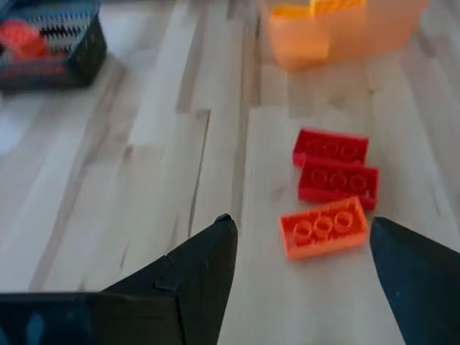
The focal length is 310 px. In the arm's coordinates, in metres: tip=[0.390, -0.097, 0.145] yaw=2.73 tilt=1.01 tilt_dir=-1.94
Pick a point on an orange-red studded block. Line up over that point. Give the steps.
Orange-red studded block: at (322, 230)
Going straight down, the gripper lands at: (302, 322)
Gap right in the picture ≈ 0.018 m
Gap up in the picture ≈ 0.061 m
Picture right, in the arm's axes = (cos(yaw), sin(yaw)) = (cos(2.73), sin(2.73)) = (-0.916, 0.400)
Picture up, in the arm's axes = (-sin(yaw), cos(yaw)) = (-0.400, -0.916)
Move = gap right * picture right + gap up * picture up = 0.018 * (-0.916, 0.400) + 0.061 * (-0.400, -0.916) = (-0.041, -0.049) m
Goal = tip + move = (0.390, -0.097) + (-0.041, -0.049) = (0.349, -0.146) m
Distance to move = sqrt((-0.041)^2 + (-0.049)^2) = 0.064 m
Lined up to begin with (within 0.02 m)? 0.064 >= 0.02, so no
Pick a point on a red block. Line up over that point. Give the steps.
Red block: at (322, 145)
Going straight down, the gripper lands at: (302, 322)
Gap right in the picture ≈ 0.024 m
Gap up in the picture ≈ 0.143 m
Picture right, in the arm's axes = (cos(yaw), sin(yaw)) = (cos(2.73), sin(2.73)) = (-0.916, 0.400)
Picture up, in the arm's axes = (-sin(yaw), cos(yaw)) = (-0.400, -0.916)
Move = gap right * picture right + gap up * picture up = 0.024 * (-0.916, 0.400) + 0.143 * (-0.400, -0.916) = (-0.079, -0.121) m
Goal = tip + move = (0.390, -0.097) + (-0.079, -0.121) = (0.311, -0.218) m
Distance to move = sqrt((-0.079)^2 + (-0.121)^2) = 0.145 m
Lined up to begin with (within 0.02 m)? 0.145 >= 0.02, so no
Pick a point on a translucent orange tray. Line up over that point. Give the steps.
Translucent orange tray: at (315, 38)
Going straight down, the gripper lands at: (302, 322)
Gap right in the picture ≈ 0.026 m
Gap up in the picture ≈ 0.274 m
Picture right, in the arm's axes = (cos(yaw), sin(yaw)) = (cos(2.73), sin(2.73)) = (-0.916, 0.400)
Picture up, in the arm's axes = (-sin(yaw), cos(yaw)) = (-0.400, -0.916)
Move = gap right * picture right + gap up * picture up = 0.026 * (-0.916, 0.400) + 0.274 * (-0.400, -0.916) = (-0.133, -0.241) m
Goal = tip + move = (0.390, -0.097) + (-0.133, -0.241) = (0.257, -0.338) m
Distance to move = sqrt((-0.133)^2 + (-0.241)^2) = 0.275 m
Lined up to begin with (within 0.02 m)? 0.275 >= 0.02, so no
